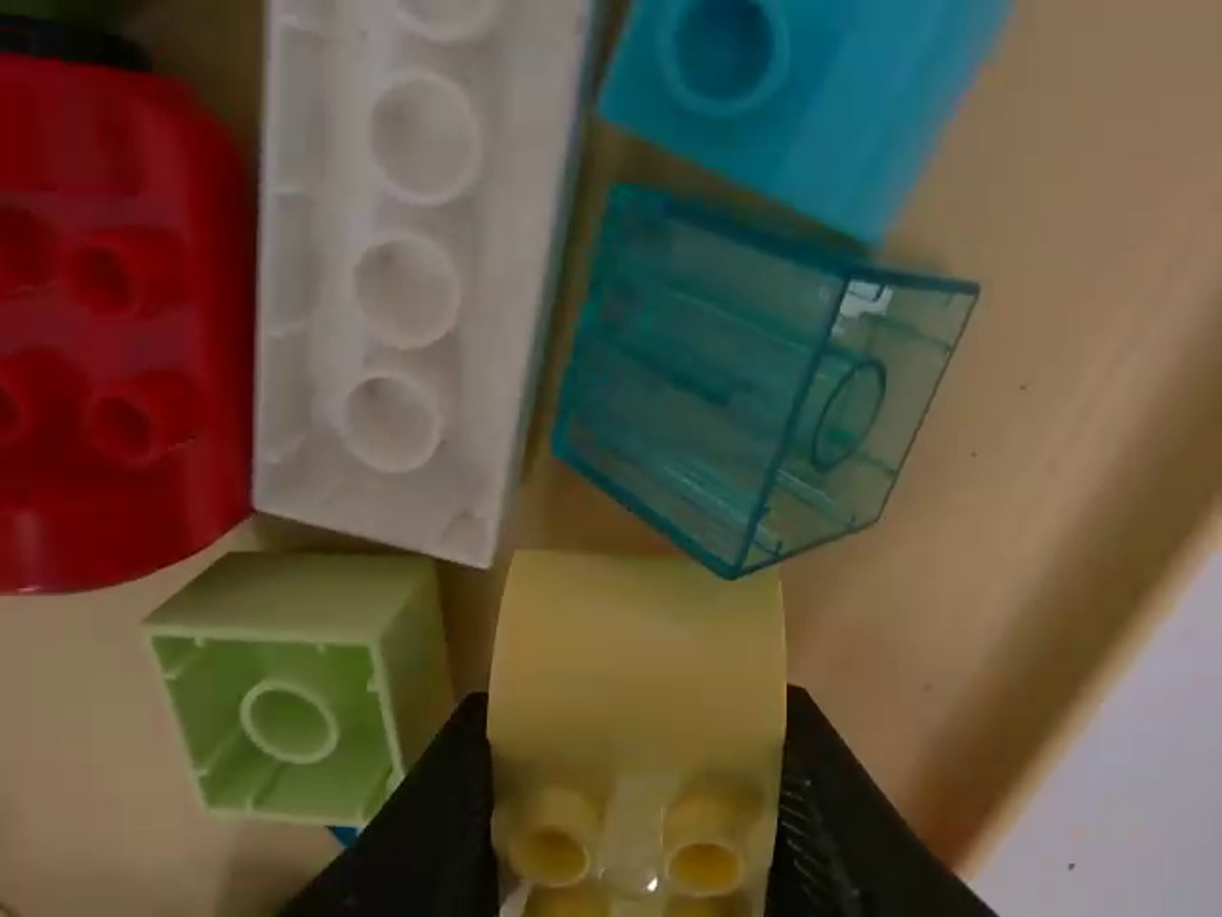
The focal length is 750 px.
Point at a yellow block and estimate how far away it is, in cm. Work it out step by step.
Location: (636, 660)
Endpoints: (487, 733), (783, 733)
Span in the image = 783 - 487 = 296 px
Real span ≈ 3.2 cm
Distance from the camera = focal length · real span / span in the image = 750 · 3.2 / 296 = 8.1 cm
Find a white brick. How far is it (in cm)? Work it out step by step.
Location: (398, 268)
Endpoints: (261, 274), (551, 284)
Span in the image = √((551 - 261)² + (284 - 274)²) = 290 px
Real span ≈ 3.4 cm
Distance from the camera = focal length · real span / span in the image = 750 · 3.4 / 290 = 8.8 cm
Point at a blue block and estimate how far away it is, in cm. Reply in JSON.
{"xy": [802, 86], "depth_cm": 5.7}
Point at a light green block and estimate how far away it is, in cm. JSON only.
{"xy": [306, 698], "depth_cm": 9.4}
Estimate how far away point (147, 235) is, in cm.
7.8
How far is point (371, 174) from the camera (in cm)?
7.7
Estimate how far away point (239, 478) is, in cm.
9.3
